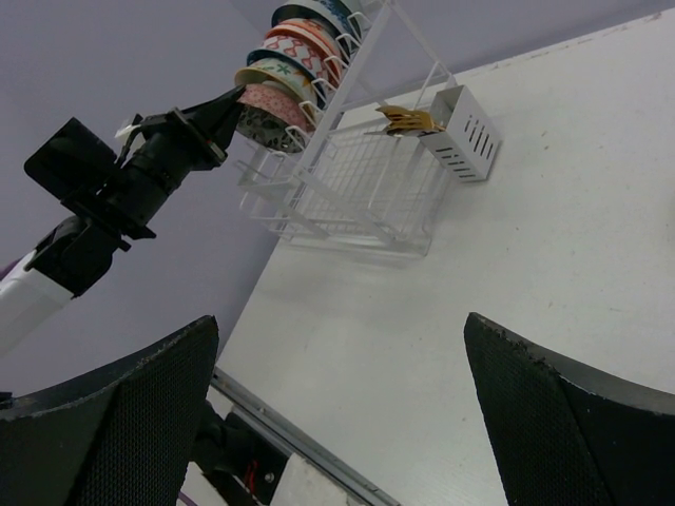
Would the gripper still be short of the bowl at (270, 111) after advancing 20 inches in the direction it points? No
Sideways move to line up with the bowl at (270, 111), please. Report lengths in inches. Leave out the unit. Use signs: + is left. 3.4
